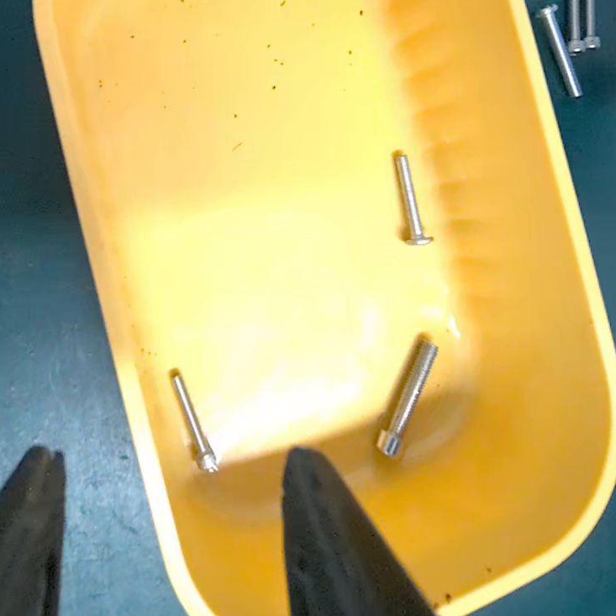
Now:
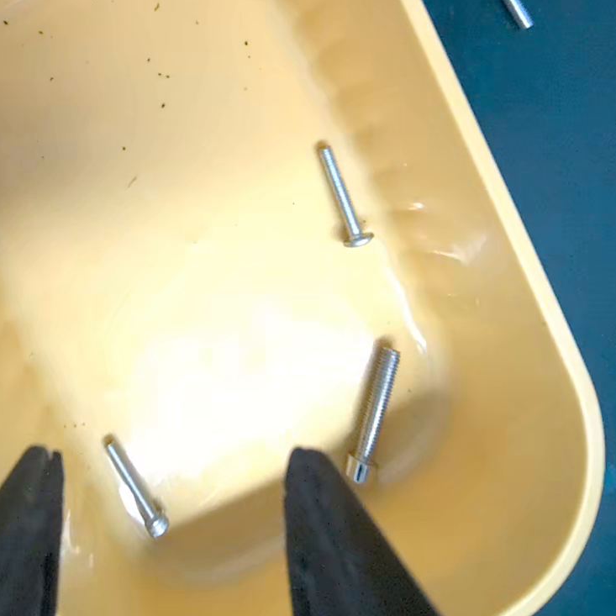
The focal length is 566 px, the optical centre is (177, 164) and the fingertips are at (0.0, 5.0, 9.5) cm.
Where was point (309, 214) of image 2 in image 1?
[380, 210]
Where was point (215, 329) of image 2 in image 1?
[283, 293]
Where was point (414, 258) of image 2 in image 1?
[465, 266]
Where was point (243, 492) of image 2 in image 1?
[281, 447]
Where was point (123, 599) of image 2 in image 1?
[178, 516]
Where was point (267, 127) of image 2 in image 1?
[357, 127]
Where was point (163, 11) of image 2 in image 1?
[287, 8]
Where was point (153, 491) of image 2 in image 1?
[206, 428]
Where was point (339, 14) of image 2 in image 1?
[442, 43]
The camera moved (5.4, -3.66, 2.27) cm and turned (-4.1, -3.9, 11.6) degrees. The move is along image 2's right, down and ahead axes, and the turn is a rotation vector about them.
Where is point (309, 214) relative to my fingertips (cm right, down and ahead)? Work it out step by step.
In image 1: (380, 210)
Lens distortion: small
With the camera's turn undone = (380, 210) rotated by (4.1, 3.9, -11.6) degrees = (425, 124)
Disparity in x = 425 - 309 = 116 px
Pixels from centre = 425 - 177 = 248 px
Depth = (focal length · move right - pixels from centre · move ahead) / disparity = (566 · 5.4 - 248 · 2.27) / 116 = (3056.4 - 562.96) / 116 = 2493.44 / 116 = 21.5 cm
Right of the camera = (x - centre x) · depth / focal length = (309 - 177) · 21.5 / 566 = 5.0 cm
Down from the camera = (y - centre y) · depth / focal length = (214 - 164) · 21.5 / 566 = 1.9 cm
From the fingertips = (right, down, depth) - fingertips = (5.0, 1.9, 21.5) - (0.0, 5.0, 9.5) = (5.0, -3.1, 12.0) cm
Is that point where the fingertips would close? no
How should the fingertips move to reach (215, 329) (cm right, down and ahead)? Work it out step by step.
In image 1: (283, 293)
Lens distortion: small
With the camera's turn undone = (283, 293) rotated by (4.1, 3.9, -11.6) degrees = (342, 225)
Disparity in x = 342 - 215 = 127 px
Pixels from centre = 342 - 177 = 165 px
Depth = (focal length · move right - pixels from centre · move ahead) / disparity = (566 · 5.4 - 165 · 2.27) / 127 = (3056.4 - 374.55) / 127 = 2681.85 / 127 = 21.1 cm
Right of the camera ≈ 1.4 cm
Down from the camera ≈ 5.7 cm
From the fingertips = (right, down, depth) - fingertips = (1.4, 5.7, 21.1) - (0.0, 5.0, 9.5) = (1.4, 0.7, 11.6) cm
Is that point where the fingertips would close? no
